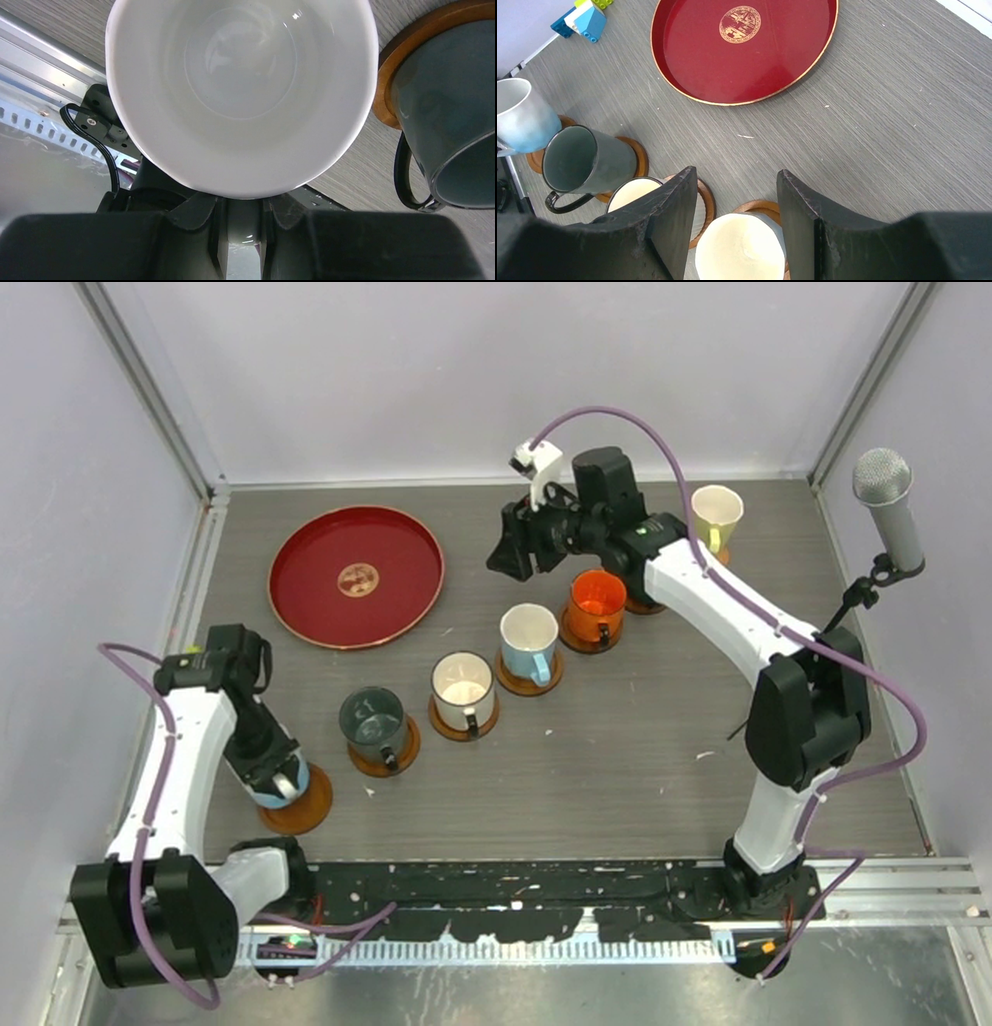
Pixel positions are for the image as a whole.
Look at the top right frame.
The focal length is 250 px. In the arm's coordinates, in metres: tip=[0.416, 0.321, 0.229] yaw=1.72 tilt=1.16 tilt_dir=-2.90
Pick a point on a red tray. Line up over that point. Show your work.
Red tray: at (742, 47)
Spot straight below the gripper: (770, 197)
Error right in the image ≈ -0.034 m
Error up in the image ≈ 0.236 m
Image right, in the arm's axes = (cos(yaw), sin(yaw)) = (cos(1.72), sin(1.72)) = (-0.149, 0.989)
Image up, in the arm's axes = (-sin(yaw), cos(yaw)) = (-0.989, -0.149)
Move = error right × image right + error up × image up = -0.034 × (-0.149, 0.989) + 0.236 × (-0.989, -0.149) = (-0.228, -0.069) m
New position = tip + move = (0.416, 0.321) + (-0.228, -0.069) = (0.188, 0.252) m
Length of the move = √((-0.228)² + (-0.069)²) = 0.238 m
Lined up before moving (within 0.02 m)? 0.238 ≥ 0.02, so no
